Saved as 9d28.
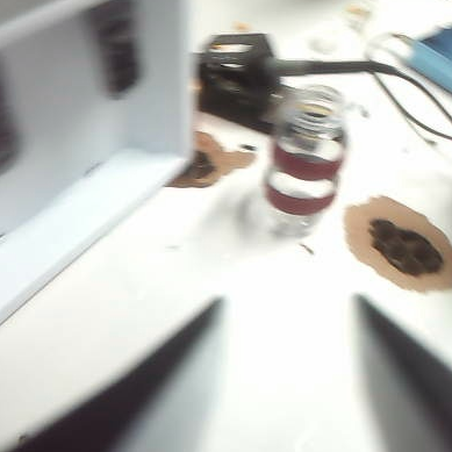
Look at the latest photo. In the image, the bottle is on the right.
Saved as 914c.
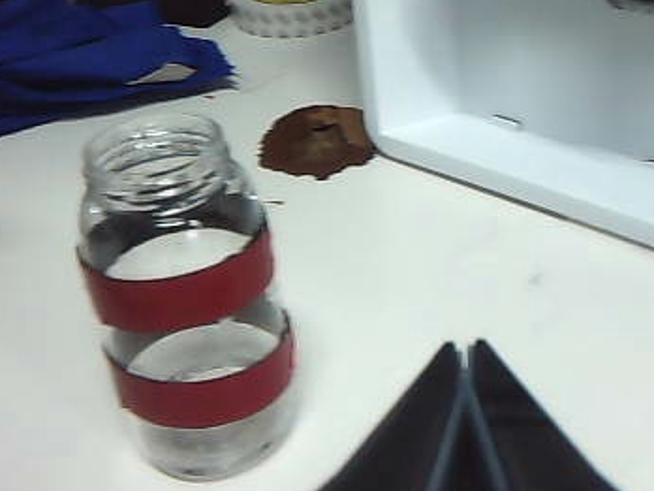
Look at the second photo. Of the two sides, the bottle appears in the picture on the left.
